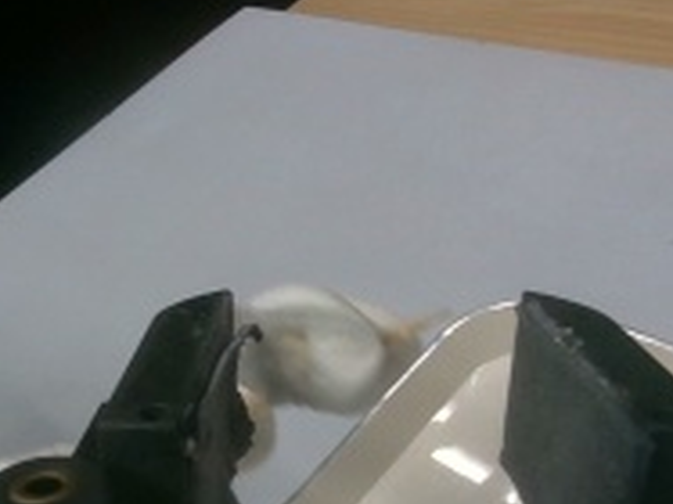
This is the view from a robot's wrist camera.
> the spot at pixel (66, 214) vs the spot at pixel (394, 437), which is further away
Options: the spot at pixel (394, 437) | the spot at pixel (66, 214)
the spot at pixel (66, 214)
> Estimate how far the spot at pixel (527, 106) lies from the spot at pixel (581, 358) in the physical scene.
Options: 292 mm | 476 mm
292 mm
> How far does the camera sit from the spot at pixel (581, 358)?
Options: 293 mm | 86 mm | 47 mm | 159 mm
86 mm
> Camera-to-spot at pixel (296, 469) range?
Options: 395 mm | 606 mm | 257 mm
257 mm
